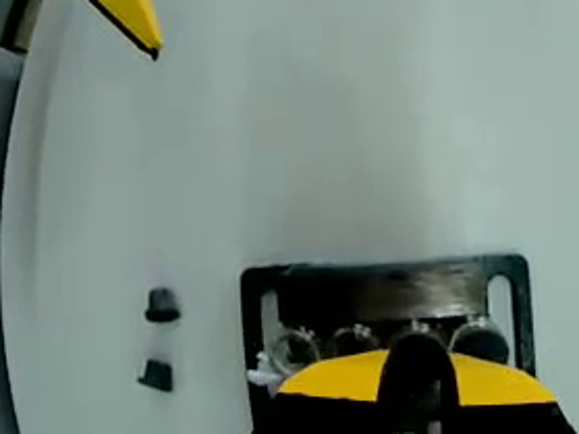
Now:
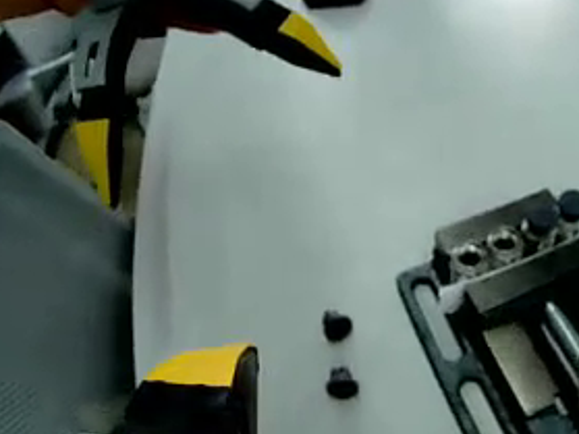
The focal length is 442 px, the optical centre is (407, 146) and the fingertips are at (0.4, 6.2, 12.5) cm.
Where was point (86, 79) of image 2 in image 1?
out of view
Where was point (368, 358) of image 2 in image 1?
[190, 355]
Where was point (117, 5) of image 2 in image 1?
out of view
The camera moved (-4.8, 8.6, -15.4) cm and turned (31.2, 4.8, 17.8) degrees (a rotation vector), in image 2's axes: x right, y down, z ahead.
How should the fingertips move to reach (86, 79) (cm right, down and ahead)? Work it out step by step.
Match in image 1: out of view, so can't triangulate
Depth by eye ≈ 20.3 cm
Right of the camera ≈ -18.5 cm
Down from the camera ≈ -3.9 cm
Offset = (right, down, depth) - fingertips = (-18.5, -3.9, 20.3) - (0.4, 6.2, 12.5) = (-18.9, -10.1, 7.8) cm
Between the fingers? no
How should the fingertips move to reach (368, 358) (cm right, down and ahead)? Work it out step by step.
Match in image 1: (190, 355)
Lens distortion: too large to triangulate
Depth by eye ≈ 24.5 cm
Right of the camera ≈ -2.4 cm
Down from the camera ≈ 12.8 cm
Offset = (right, down, depth) - fingertips = (-2.4, 12.8, 24.5) - (0.4, 6.2, 12.5) = (-2.8, 6.6, 12.0) cm
Between the fingers? no
